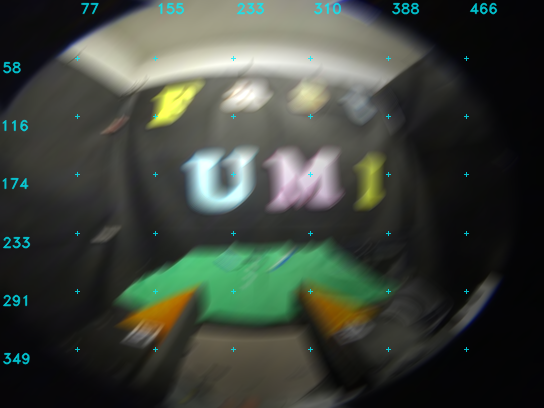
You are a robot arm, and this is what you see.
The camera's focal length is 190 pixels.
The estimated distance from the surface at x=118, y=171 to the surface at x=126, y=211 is 10.3 in.
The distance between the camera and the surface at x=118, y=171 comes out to 29.0 in.
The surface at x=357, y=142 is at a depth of 39.2 in.
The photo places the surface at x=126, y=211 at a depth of 29.5 in.
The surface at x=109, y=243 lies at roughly 27.8 in from the camera.
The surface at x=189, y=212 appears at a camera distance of 32.9 in.
